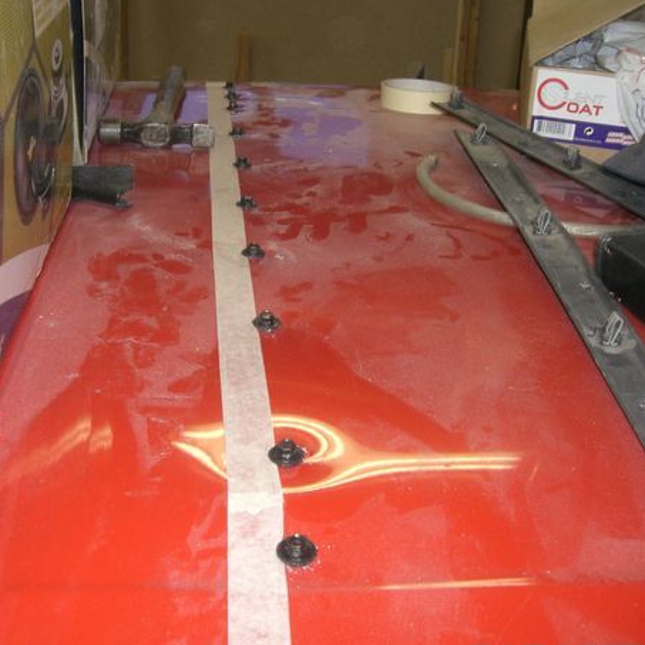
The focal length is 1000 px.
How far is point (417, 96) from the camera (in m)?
1.151
